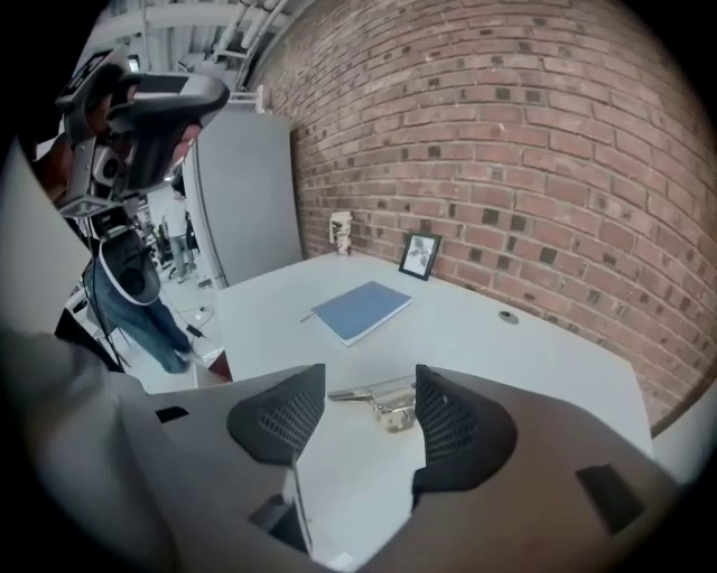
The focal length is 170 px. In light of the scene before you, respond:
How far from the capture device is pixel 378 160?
53.2 centimetres

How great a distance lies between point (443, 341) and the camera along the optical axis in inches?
12.28

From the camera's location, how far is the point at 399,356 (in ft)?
0.936

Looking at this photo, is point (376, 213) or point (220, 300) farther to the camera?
point (376, 213)

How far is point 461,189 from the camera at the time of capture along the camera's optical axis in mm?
402

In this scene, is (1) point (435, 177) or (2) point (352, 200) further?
(2) point (352, 200)

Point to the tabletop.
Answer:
(527, 368)

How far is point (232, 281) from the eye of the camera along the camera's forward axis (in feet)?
2.534

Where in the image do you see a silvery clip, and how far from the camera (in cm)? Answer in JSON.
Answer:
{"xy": [385, 402], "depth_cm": 18.2}

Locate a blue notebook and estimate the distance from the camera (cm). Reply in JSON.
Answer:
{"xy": [362, 311], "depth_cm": 37.9}

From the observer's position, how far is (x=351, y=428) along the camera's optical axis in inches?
7.18

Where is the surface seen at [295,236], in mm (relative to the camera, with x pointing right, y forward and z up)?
(-440, 975, 299)

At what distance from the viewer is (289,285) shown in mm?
509

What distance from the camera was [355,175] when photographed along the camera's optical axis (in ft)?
2.045

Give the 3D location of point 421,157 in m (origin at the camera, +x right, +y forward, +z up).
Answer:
(0.167, 0.433, 0.392)

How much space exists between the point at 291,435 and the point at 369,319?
29.2 centimetres

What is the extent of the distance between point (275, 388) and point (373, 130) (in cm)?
74.3

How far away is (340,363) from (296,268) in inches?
18.49

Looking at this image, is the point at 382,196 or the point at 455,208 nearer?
the point at 455,208

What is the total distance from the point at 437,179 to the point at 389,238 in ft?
0.897
